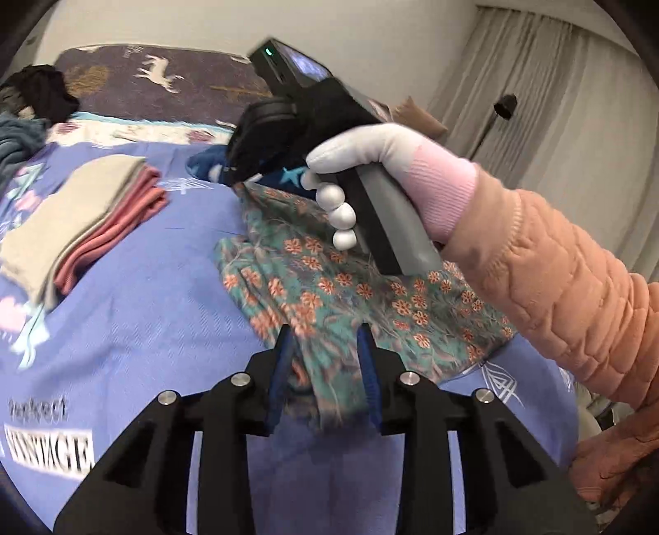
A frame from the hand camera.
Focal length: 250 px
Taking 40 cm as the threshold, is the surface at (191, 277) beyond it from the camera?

No.

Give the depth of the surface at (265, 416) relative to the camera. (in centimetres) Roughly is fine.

7 cm.

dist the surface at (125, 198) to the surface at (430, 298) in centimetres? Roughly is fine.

39 cm.

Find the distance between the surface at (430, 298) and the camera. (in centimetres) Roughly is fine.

28 cm.

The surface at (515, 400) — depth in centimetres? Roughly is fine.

20 cm.

